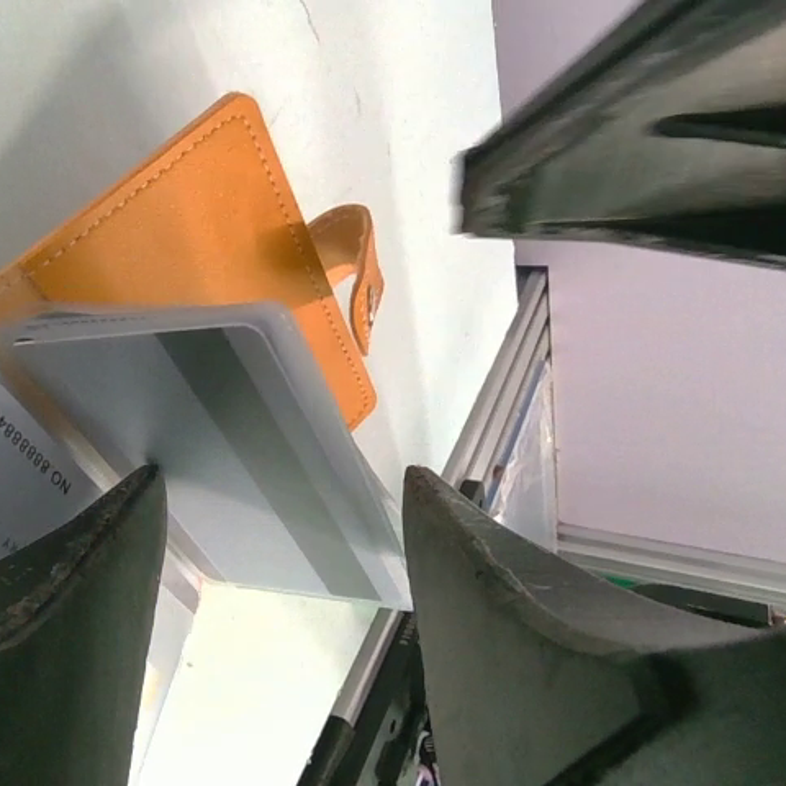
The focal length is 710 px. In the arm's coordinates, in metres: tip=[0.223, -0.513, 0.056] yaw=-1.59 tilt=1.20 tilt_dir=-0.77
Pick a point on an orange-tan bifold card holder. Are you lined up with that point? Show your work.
Orange-tan bifold card holder: at (192, 238)
Spot straight below the gripper: (129, 458)
Error right in the image ≈ -0.008 m (measured parallel to the ground, though from here the point appears right of the landing spot)
Error up in the image ≈ 0.051 m
Image right, in the arm's axes = (cos(yaw), sin(yaw)) = (cos(-1.59), sin(-1.59)) = (-0.019, -1.000)
Image up, in the arm's axes = (-sin(yaw), cos(yaw)) = (1.000, -0.019)
Move = error right × image right + error up × image up = -0.008 × (-0.019, -1.000) + 0.051 × (1.000, -0.019) = (0.051, 0.007) m
Goal = tip + move = (0.223, -0.513) + (0.051, 0.007) = (0.274, -0.506) m
Length of the move = √(0.051² + 0.007²) = 0.051 m
Lined up (within 0.02 m)? 0.051 ≥ 0.02, so no
